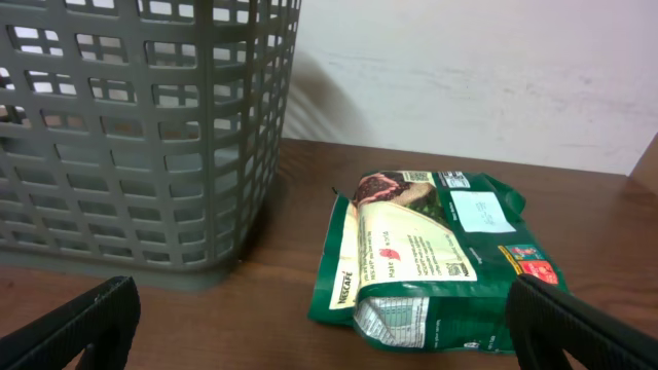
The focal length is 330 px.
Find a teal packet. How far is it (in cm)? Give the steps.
Pixel: (430, 243)
Opposite edges: (322, 259), (553, 263)
Span in pixels = sqrt((553 - 322)^2 + (263 - 259)^2) = 231 px
Actual span ≈ 18.4 cm
Distance = focal length * actual span / span in pixels = 330 * 18.4 / 231 = 26.3 cm
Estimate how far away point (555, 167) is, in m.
0.625
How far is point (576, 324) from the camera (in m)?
0.066
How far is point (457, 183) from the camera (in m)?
0.360
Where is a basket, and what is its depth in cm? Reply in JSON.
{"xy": [145, 81], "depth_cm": 17.7}
